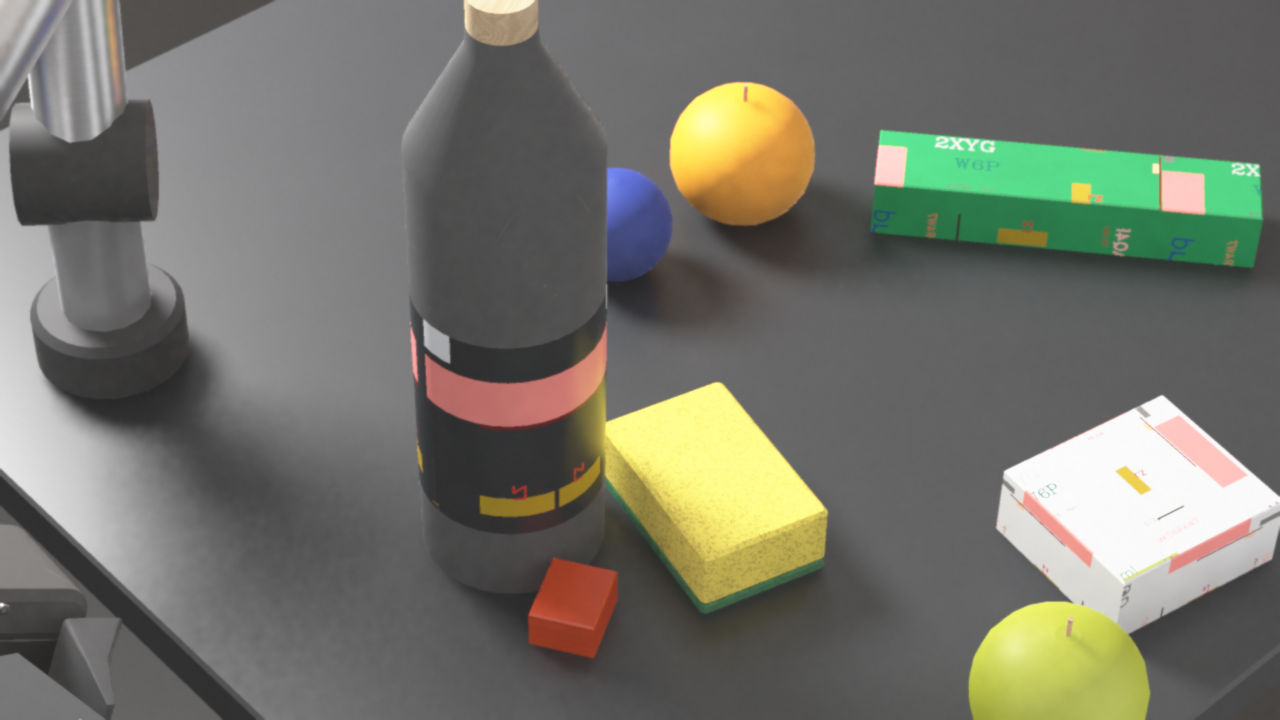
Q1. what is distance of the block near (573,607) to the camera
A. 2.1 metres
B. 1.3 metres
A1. B.

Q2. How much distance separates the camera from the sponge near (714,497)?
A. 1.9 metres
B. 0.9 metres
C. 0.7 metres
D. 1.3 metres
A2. D.

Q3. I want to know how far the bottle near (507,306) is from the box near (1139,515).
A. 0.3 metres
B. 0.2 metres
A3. A.

